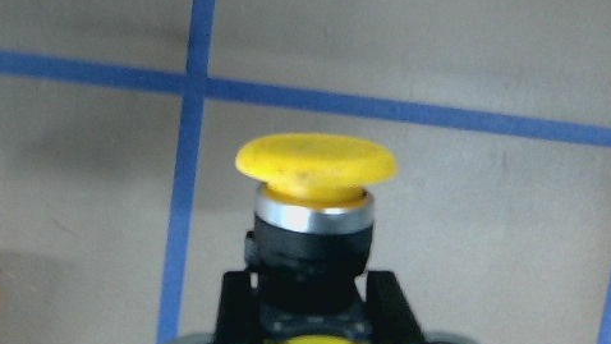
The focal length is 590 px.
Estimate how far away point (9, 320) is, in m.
0.264
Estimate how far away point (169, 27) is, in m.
0.262
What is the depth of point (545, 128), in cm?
29.9
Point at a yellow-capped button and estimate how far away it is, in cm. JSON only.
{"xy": [318, 169], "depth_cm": 14.1}
